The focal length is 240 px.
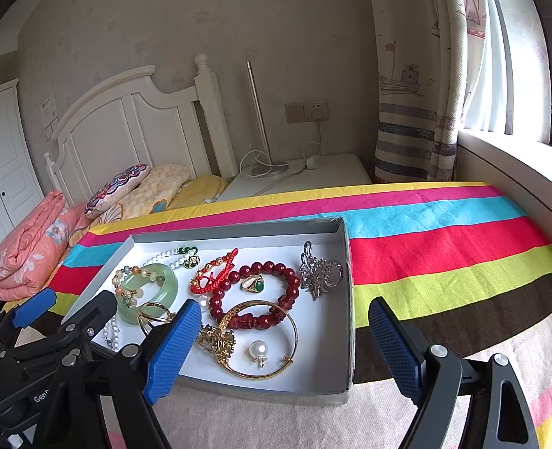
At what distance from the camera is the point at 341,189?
35.7 centimetres

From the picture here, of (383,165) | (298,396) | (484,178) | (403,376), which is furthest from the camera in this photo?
(383,165)

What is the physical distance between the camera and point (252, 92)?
81.7 centimetres

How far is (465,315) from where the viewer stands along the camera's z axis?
13.6cm

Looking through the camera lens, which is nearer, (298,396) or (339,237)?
(298,396)

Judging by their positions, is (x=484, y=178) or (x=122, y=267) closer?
(x=122, y=267)

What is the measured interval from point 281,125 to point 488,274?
94.0cm

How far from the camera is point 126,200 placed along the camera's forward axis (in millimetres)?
814

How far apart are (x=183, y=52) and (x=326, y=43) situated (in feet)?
2.004

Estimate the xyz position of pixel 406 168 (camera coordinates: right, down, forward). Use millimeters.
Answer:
(383, -171, 619)

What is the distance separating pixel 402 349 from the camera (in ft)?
0.225

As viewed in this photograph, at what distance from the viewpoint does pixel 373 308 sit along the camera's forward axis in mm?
100

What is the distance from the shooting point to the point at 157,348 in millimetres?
70

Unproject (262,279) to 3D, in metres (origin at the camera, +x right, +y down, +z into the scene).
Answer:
(-0.013, 0.049, 0.212)

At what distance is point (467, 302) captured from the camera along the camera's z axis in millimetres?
144

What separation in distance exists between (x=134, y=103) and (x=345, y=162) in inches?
40.34

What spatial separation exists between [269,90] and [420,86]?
0.594 metres

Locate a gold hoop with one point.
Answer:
(261, 340)
